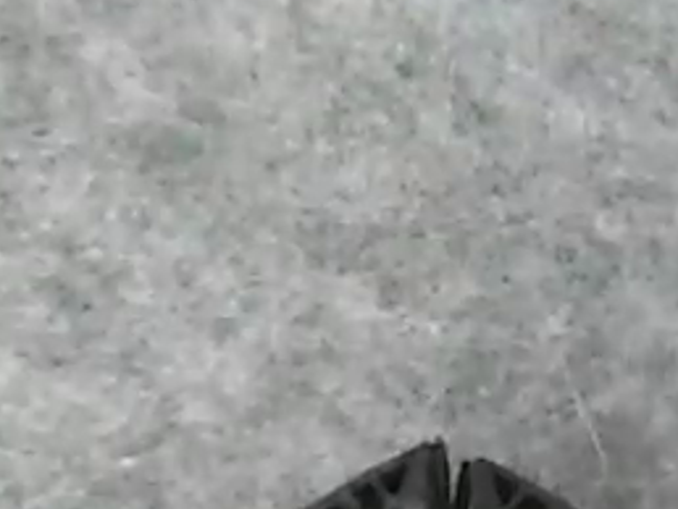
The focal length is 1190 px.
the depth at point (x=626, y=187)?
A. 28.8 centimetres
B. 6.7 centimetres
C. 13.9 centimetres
C
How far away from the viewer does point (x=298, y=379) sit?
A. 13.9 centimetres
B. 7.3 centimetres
A
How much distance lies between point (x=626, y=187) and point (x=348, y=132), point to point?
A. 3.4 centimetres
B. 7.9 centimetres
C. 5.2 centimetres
A
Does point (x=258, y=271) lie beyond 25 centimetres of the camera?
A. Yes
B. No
B
